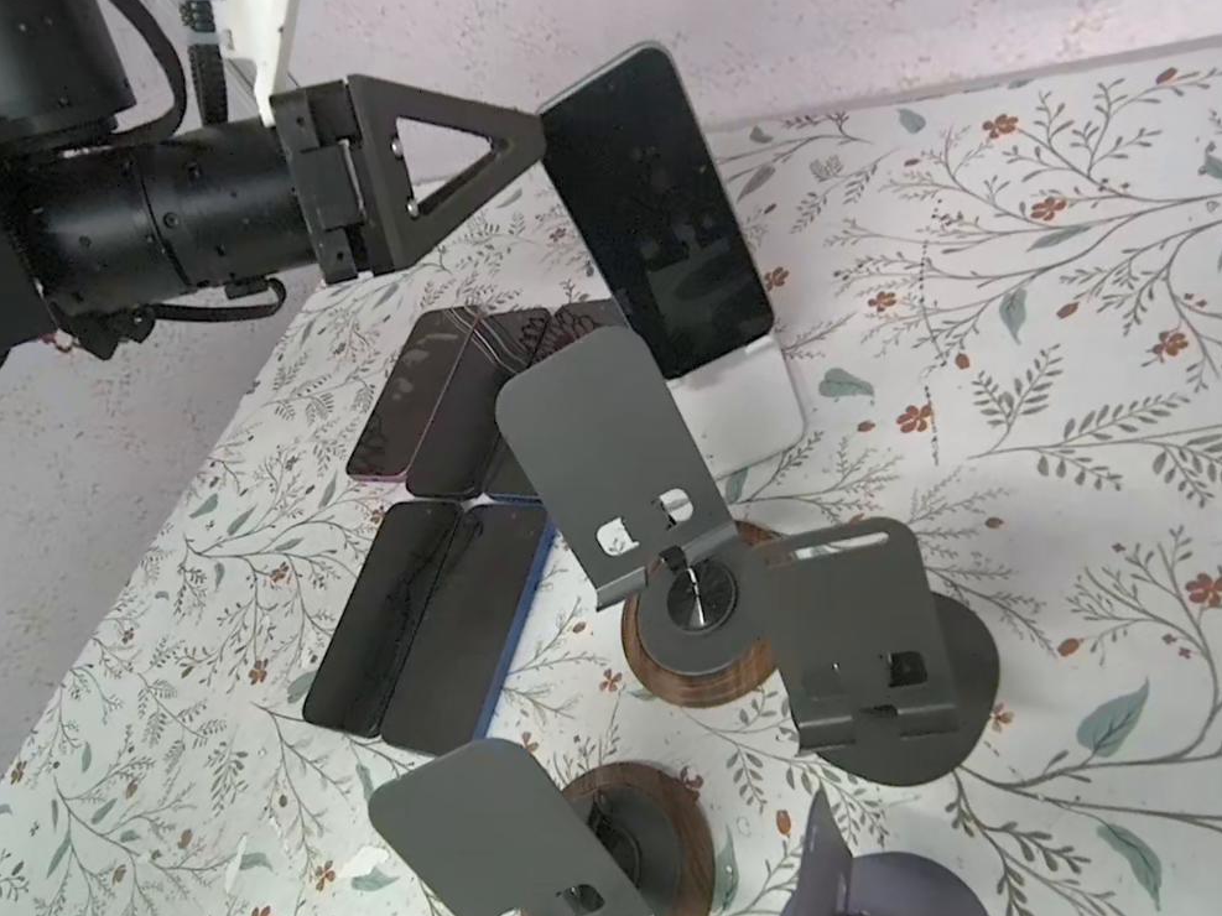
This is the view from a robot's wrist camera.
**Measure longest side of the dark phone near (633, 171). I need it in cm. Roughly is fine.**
That's around 14 cm.

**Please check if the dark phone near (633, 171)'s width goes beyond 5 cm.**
Yes.

